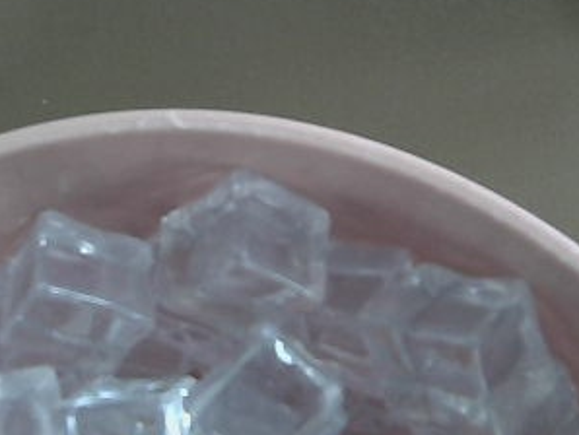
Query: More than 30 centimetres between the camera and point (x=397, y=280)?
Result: No.
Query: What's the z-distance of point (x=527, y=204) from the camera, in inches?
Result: Roughly 9.2 inches.
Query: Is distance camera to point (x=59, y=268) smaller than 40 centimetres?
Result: Yes.
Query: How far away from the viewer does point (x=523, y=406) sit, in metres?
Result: Roughly 0.160 metres.
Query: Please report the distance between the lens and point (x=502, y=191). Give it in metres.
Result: Roughly 0.234 metres.
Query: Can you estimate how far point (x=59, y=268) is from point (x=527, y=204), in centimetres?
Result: Roughly 12.4 centimetres.
